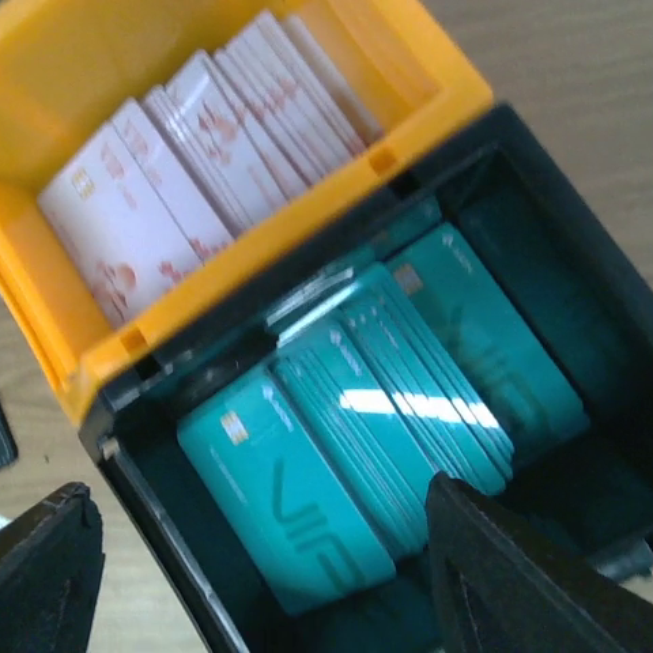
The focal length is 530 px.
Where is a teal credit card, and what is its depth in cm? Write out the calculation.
Pixel: (301, 527)
Edges: (217, 393), (344, 594)
Size in the image = sqrt((344 - 217)^2 + (594 - 393)^2) = 238 px
Actual size: about 9.0 cm
Distance = focal length * actual size / size in the image = 530 * 9.0 / 238 = 20.0 cm
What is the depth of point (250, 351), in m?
0.186
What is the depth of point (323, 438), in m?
0.200
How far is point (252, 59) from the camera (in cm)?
21.7
